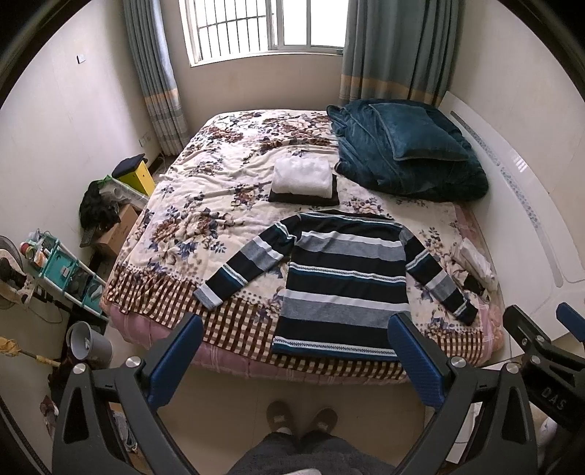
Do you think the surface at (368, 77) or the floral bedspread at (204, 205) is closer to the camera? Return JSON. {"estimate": "floral bedspread at (204, 205)"}
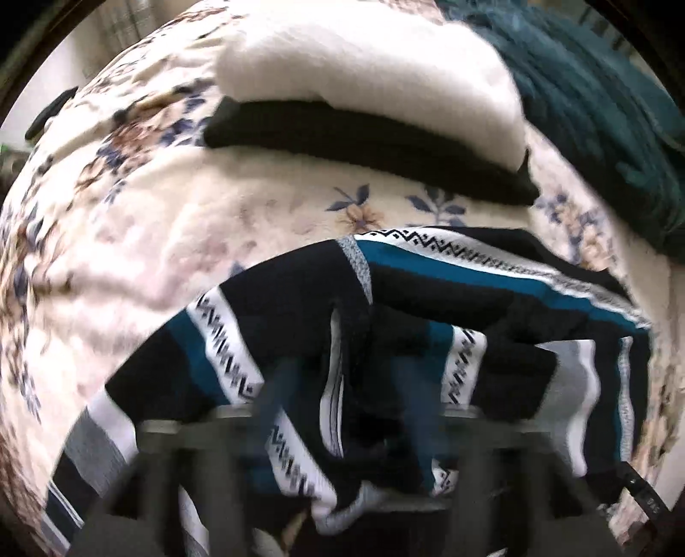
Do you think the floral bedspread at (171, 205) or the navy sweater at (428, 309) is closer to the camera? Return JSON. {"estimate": "navy sweater"}
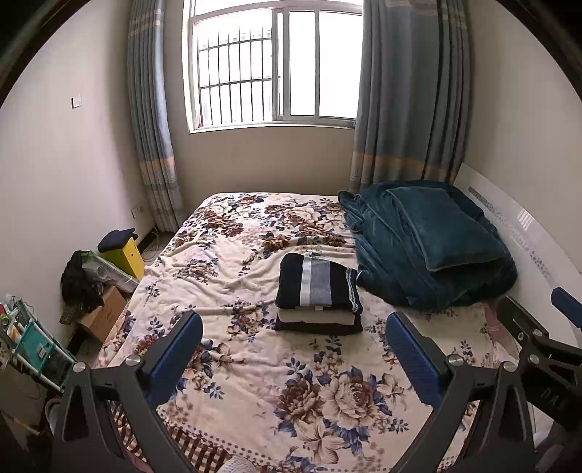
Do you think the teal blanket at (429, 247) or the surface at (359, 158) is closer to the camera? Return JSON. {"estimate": "teal blanket at (429, 247)"}
